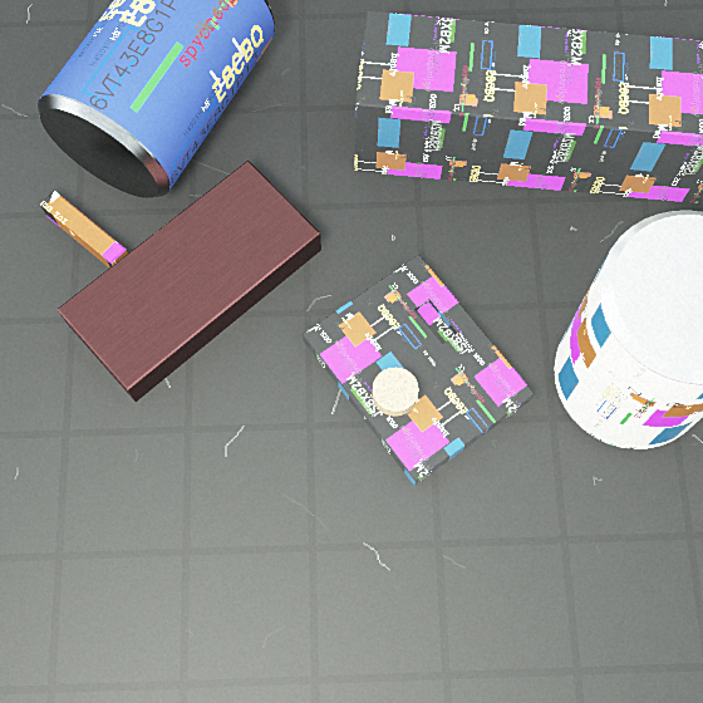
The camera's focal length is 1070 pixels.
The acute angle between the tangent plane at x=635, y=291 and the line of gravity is 90 deg.
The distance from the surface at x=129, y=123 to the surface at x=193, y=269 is 2.9 inches.
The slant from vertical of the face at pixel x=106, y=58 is 79 deg.
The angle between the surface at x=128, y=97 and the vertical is 69 deg.
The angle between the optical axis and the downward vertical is 19 deg.
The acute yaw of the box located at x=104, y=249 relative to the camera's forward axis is 50 deg.
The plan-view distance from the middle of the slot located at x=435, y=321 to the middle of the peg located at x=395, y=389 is 1.7 inches.
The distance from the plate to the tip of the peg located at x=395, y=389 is 0.3 inches.
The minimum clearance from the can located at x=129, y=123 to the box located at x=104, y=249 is 0.8 inches.
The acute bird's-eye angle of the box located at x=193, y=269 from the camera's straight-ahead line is 48 deg.
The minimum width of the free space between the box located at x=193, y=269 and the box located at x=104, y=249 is 0.2 inches.
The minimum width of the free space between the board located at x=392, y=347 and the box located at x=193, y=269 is 1.2 inches.
